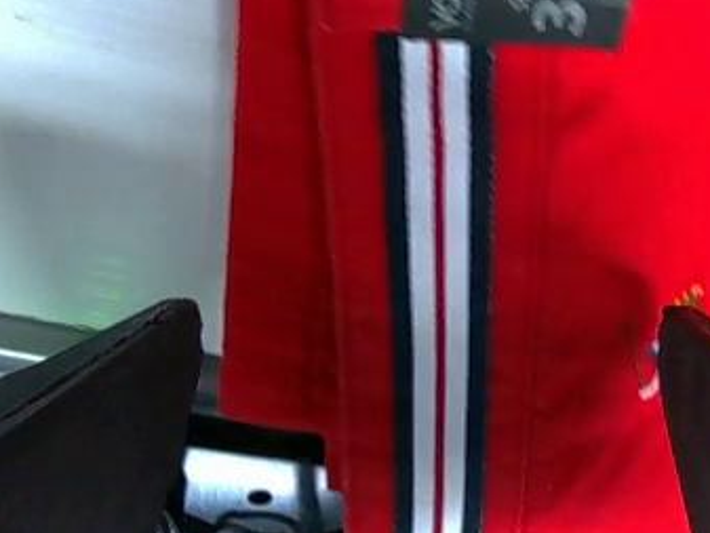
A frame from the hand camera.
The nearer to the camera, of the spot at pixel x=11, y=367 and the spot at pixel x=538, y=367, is the spot at pixel x=538, y=367.
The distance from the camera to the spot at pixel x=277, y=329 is 0.168 m.
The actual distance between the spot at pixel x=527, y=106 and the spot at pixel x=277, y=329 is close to 0.068 m.
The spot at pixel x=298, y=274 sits 0.159 m from the camera.
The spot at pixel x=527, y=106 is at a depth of 0.132 m.
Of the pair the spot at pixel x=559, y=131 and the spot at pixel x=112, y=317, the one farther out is the spot at pixel x=112, y=317.
